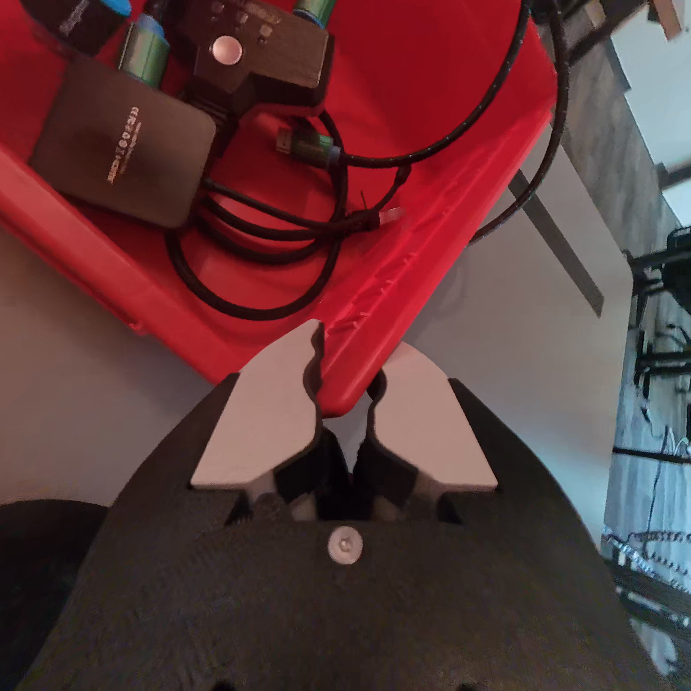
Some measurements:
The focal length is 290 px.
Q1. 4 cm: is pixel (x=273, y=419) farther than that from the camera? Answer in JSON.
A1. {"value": true}

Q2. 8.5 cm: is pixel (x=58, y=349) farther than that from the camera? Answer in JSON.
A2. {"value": true}

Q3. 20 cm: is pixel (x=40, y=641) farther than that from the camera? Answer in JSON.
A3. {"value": false}

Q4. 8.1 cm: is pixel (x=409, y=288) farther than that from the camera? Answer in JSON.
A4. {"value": true}

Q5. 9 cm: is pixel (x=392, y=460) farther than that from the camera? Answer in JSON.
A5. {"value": false}

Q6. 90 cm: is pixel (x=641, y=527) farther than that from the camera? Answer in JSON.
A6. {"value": true}

